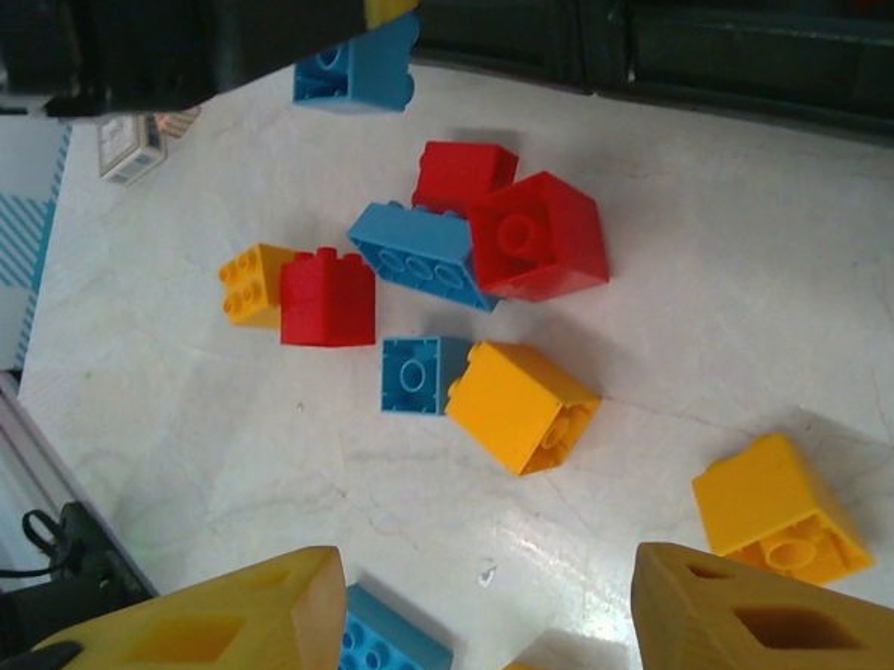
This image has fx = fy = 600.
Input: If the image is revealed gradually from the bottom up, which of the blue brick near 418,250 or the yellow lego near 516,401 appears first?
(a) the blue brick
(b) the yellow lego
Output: (b)
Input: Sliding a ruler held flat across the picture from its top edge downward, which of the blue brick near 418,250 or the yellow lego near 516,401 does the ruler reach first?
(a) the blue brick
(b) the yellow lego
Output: (a)
